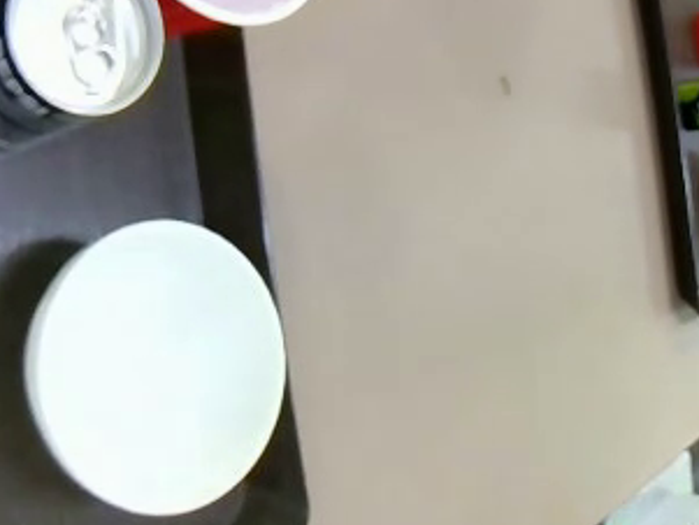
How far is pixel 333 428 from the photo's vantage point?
47.7cm

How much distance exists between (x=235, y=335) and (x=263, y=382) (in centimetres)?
2.5

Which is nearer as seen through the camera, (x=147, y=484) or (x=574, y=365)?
(x=147, y=484)

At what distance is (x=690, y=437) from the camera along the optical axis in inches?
32.42

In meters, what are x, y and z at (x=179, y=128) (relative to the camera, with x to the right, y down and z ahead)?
(-0.085, -0.066, 0.411)

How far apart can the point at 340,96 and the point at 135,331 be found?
0.221 metres

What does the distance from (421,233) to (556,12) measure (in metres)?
0.257

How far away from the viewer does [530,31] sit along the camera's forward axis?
0.633m

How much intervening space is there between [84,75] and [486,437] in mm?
420

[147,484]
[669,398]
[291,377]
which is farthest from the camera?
[669,398]

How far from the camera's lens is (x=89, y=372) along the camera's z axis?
312 mm

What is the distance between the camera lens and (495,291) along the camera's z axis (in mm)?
592

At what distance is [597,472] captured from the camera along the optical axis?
675mm

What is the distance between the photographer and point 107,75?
0.245 metres

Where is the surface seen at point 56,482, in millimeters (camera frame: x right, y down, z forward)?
(-133, 98, 357)

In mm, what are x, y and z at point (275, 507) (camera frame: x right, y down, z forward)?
(-40, 127, 426)

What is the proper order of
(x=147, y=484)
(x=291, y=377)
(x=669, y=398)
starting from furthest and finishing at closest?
(x=669, y=398), (x=291, y=377), (x=147, y=484)

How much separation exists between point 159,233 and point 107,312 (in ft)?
0.129

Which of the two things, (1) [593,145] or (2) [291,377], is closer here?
(2) [291,377]

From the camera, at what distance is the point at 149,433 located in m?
0.332

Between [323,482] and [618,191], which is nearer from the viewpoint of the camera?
[323,482]

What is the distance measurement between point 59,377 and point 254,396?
0.095m

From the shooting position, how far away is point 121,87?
0.249 m
